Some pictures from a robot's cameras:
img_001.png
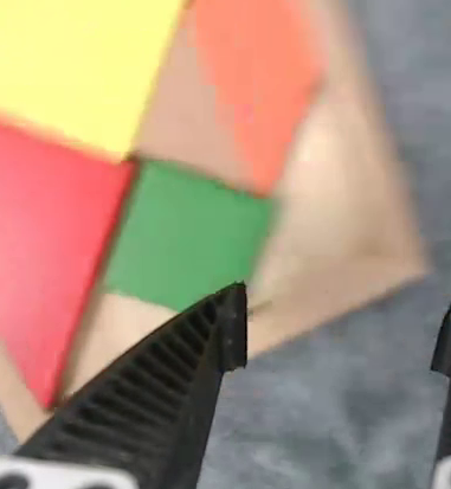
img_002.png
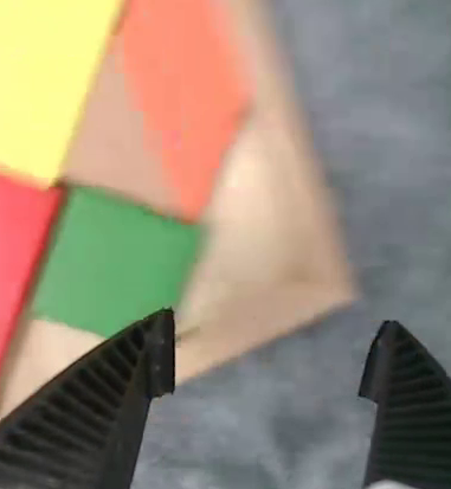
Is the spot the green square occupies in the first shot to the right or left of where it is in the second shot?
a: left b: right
b
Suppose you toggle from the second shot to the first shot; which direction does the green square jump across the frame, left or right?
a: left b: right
b
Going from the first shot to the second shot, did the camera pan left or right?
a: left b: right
b
